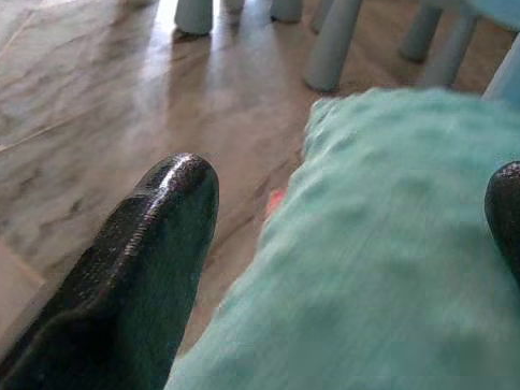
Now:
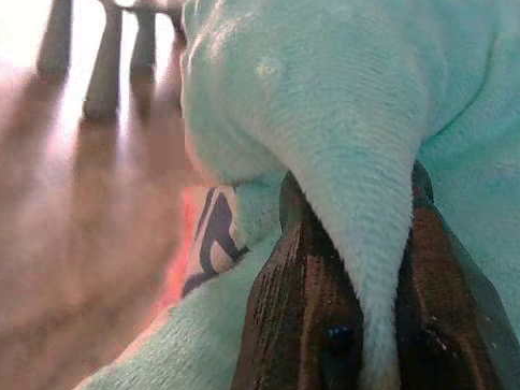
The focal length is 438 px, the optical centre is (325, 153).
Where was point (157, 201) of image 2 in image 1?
[248, 129]
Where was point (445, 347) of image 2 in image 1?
on the gripper
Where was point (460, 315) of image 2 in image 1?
on the gripper
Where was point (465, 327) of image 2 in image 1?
on the gripper
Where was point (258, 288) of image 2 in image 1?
on the gripper
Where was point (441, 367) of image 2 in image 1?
on the gripper
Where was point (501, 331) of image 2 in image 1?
on the gripper
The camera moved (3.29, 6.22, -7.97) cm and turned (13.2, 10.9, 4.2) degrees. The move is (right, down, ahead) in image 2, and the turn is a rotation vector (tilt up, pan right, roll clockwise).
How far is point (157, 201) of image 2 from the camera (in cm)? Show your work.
Same point in image 1: (248, 129)
Lens distortion: small
With the camera's turn undone = (248, 129) rotated by (-13.2, -10.9, -4.2) degrees = (158, 242)
Disparity in y = 242 - 201 = 41 px
Pixels from centre = 242 - 153 = 89 px
Depth = (focal length * move down - pixels from centre * move ahead) / disparity = (438 * 6.22 - 89 * (-7.97)) / 41 = (2724.36 - (-709.33)) / 41 = 3433.69 / 41 = 83.7 cm
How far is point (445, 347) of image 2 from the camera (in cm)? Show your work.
Same point in image 1: it moves with the camera, so can't triangulate
Estimated depth: about 5.5 cm
